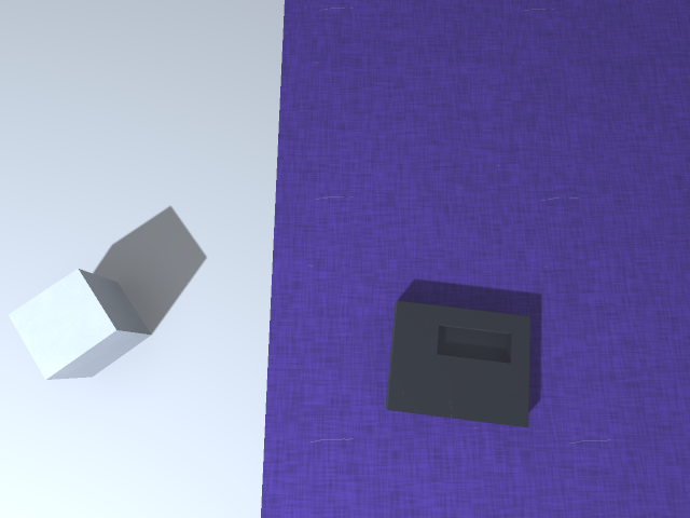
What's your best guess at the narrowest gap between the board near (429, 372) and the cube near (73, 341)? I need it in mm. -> 164 mm.
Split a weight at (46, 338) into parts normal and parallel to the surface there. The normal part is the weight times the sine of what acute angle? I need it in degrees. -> 90 deg.
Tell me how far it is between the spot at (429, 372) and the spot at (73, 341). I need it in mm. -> 213 mm.
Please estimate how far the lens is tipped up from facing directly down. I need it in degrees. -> 13 deg.
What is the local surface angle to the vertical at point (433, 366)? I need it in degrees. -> 90 deg.
